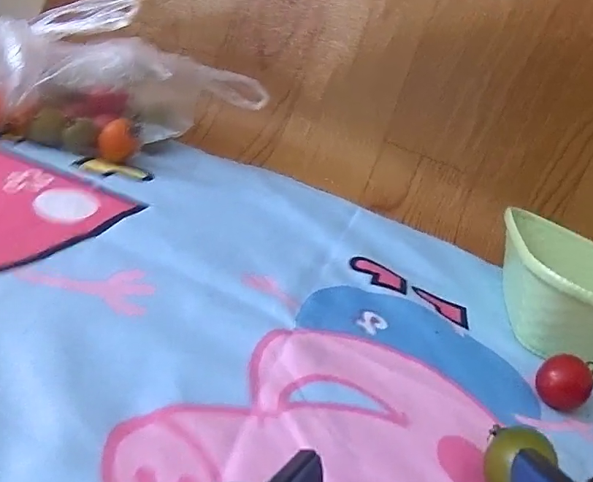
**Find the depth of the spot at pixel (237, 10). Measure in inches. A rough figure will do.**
Depth: 19 in.

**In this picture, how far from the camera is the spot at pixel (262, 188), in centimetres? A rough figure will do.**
41 cm from the camera.

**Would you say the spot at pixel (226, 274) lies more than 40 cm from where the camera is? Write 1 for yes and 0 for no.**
0

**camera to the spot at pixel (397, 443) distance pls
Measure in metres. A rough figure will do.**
The spot at pixel (397, 443) sits about 0.19 m away.

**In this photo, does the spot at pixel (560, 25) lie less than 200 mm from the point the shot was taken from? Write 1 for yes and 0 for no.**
0

